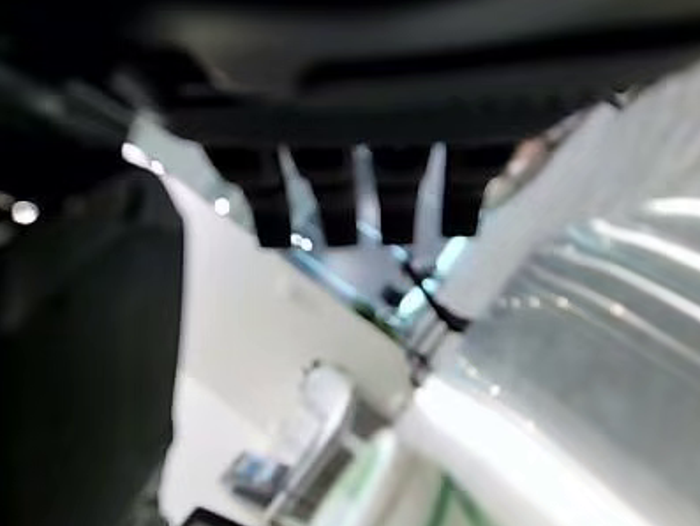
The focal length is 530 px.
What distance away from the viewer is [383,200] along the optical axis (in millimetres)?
148

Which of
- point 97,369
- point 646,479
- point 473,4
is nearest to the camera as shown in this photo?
point 473,4

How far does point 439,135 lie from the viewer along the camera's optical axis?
7.5 centimetres

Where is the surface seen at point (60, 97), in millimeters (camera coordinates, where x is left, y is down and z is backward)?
(33, -19, -64)

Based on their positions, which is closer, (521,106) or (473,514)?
(521,106)

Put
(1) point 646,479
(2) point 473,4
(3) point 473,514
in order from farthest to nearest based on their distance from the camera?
(1) point 646,479 > (3) point 473,514 > (2) point 473,4

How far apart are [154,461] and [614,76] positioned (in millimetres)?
88

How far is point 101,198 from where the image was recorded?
0.223 ft

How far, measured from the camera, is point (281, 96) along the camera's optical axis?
0.063 metres

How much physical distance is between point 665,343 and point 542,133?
0.889 feet

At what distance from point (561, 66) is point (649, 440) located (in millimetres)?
251

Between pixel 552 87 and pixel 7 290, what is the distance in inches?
2.47

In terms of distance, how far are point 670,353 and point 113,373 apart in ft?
0.957

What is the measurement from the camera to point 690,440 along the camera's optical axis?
220 mm

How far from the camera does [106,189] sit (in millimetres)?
69

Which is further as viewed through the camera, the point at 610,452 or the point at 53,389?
the point at 610,452

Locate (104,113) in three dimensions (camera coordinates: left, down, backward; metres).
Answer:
(0.030, -0.018, -0.067)

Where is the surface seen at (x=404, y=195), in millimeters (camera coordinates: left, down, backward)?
(-15, -19, -144)

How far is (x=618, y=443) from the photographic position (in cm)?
27.0

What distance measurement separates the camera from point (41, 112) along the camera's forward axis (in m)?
0.063

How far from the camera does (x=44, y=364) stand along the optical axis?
63mm

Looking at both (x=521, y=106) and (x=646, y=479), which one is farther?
(x=646, y=479)
